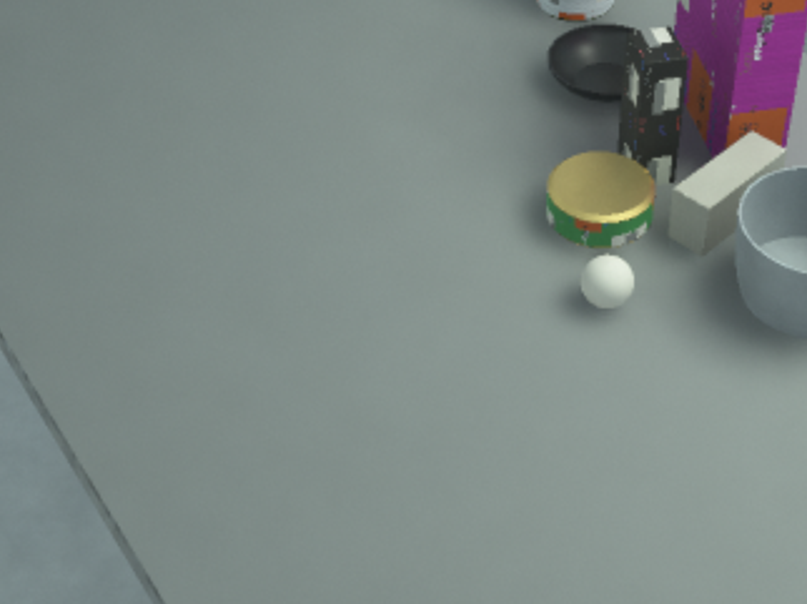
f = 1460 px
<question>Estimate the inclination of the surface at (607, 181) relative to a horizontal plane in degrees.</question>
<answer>0°.</answer>
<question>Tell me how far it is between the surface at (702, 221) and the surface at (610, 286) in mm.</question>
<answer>100 mm.</answer>
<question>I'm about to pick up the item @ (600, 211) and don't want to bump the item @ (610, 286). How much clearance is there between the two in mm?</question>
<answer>34 mm.</answer>
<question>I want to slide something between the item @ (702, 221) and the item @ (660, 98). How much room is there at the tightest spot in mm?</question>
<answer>37 mm.</answer>
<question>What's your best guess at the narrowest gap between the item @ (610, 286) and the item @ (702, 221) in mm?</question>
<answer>68 mm.</answer>
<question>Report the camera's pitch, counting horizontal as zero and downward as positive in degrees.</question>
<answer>45°.</answer>
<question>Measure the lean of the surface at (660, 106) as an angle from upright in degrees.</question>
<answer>0°.</answer>
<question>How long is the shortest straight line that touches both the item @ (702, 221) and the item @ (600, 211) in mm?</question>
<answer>15 mm.</answer>
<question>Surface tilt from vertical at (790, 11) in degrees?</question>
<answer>0°.</answer>
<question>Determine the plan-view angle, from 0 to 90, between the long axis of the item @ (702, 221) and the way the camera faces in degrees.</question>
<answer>49°.</answer>
